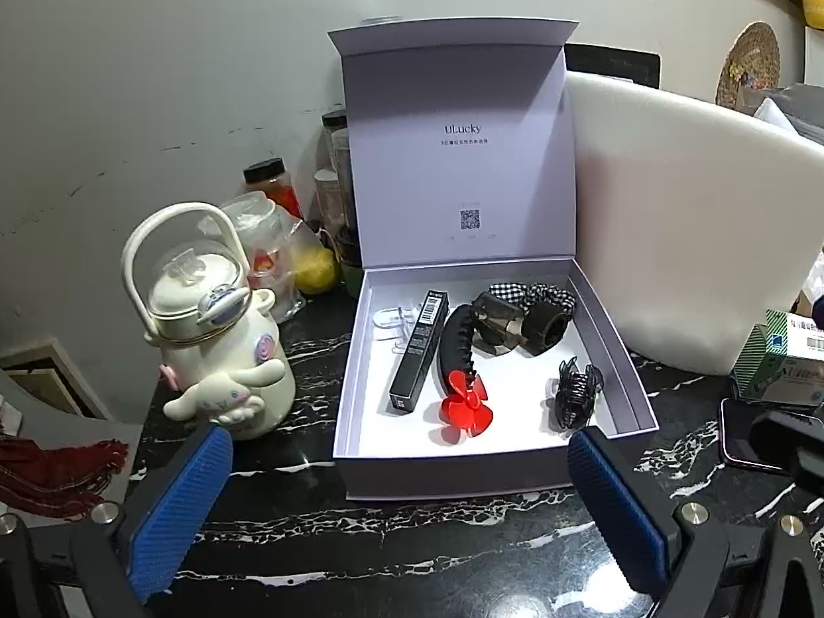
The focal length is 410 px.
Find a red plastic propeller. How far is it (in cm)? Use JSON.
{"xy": [465, 411], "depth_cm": 30.3}
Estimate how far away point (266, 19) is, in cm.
43.1
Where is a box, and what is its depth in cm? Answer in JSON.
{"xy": [458, 112], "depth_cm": 35.7}
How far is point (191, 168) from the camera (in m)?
0.532
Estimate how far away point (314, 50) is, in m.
0.470
